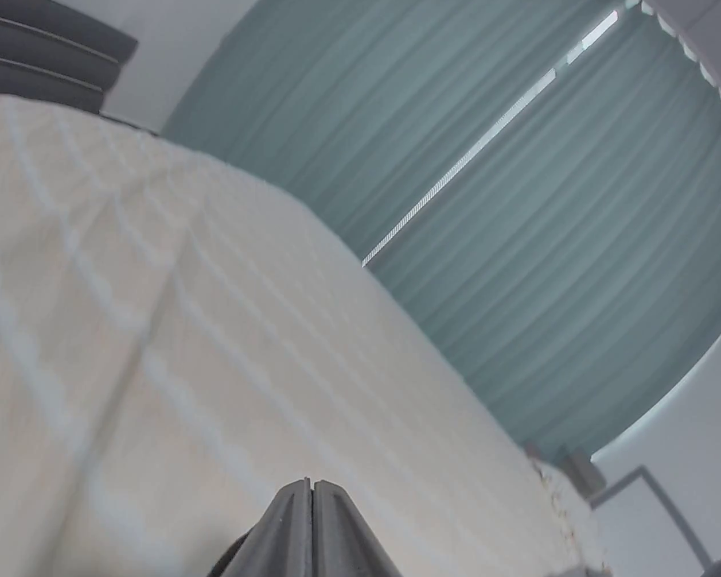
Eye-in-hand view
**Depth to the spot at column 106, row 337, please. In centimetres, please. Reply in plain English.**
Measured from the camera, the spot at column 106, row 337 is 14.0 cm away.

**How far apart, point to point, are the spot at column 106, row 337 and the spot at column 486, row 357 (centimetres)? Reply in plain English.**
The real-world distance between the spot at column 106, row 337 and the spot at column 486, row 357 is approximately 154.7 cm.

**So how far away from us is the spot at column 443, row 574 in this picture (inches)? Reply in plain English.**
From the viewpoint of this photo, the spot at column 443, row 574 is 8.3 in away.

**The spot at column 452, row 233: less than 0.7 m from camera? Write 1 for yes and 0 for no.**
0

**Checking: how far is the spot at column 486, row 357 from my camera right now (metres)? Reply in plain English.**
From where the picture was taken, the spot at column 486, row 357 is about 1.434 m away.

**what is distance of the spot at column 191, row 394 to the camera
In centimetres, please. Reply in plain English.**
The estimated depth of the spot at column 191, row 394 from the camera is 16.8 cm.

